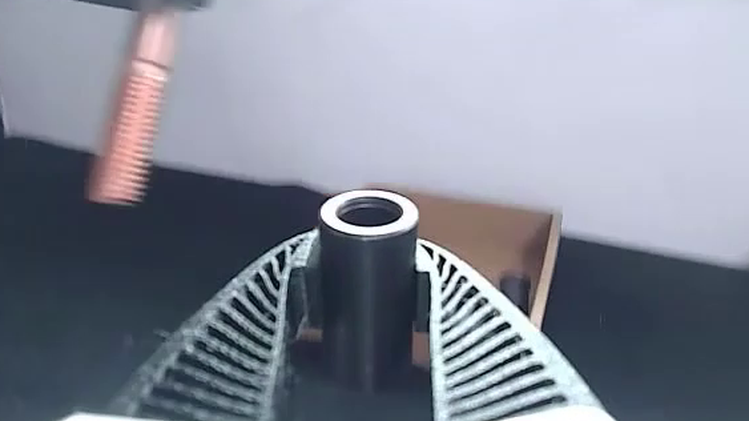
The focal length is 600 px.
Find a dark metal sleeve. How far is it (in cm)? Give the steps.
Pixel: (382, 311)
Endpoints: (369, 191), (369, 389)
Apparent span = 389 - 191 = 198 px
Actual span ≈ 4.2 cm
Depth = focal length · actual span / apparent span = 600 · 4.2 / 198 = 12.7 cm
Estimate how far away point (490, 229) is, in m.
0.49
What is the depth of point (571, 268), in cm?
47.7
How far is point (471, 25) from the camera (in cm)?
47.3
